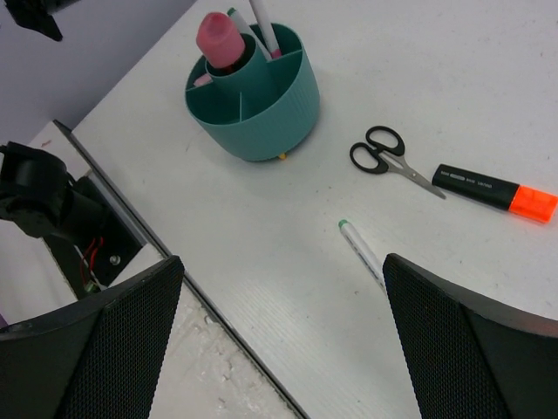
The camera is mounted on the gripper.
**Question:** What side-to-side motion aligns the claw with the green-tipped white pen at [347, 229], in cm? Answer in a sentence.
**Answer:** I need to move sideways to line up with the green-tipped white pen at [347, 229], and the move is 6.5 centimetres to the right.

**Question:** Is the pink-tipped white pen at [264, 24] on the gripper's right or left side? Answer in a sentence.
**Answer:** Relative to the gripper, the pink-tipped white pen at [264, 24] is on the left.

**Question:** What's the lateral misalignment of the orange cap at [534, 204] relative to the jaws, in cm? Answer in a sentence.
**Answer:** The left/right displacement of the orange cap at [534, 204] relative to the tool tip is 22.1 centimetres to the right.

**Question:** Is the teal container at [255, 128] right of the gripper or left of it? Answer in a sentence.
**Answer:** Aligning the TCP with the teal container at [255, 128] requires a shift to the left.

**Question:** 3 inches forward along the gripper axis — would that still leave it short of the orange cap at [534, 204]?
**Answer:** Yes

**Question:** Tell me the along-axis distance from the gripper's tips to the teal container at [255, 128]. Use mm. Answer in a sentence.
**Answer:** For the fingertips to be even with the teal container at [255, 128], the arm must advance 219 millimetres.

